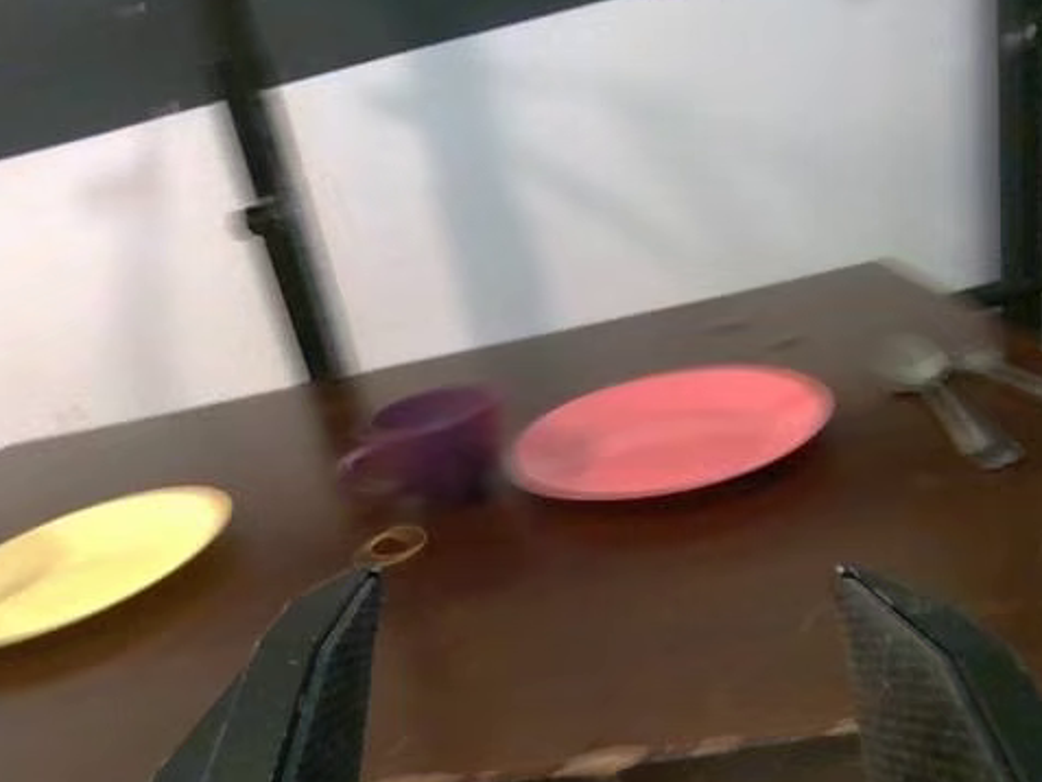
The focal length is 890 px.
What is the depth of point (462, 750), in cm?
31.6
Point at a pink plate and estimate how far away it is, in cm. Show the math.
Location: (678, 431)
Opposite edges: (509, 465), (830, 401)
Span in the image = √((830 - 509)² + (465 - 401)²) = 327 px
Physical span ≈ 19.3 cm
Distance = focal length × physical span / span in the image = 890 × 19.3 / 327 = 52.5 cm
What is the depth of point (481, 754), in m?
0.312
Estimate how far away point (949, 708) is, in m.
0.080
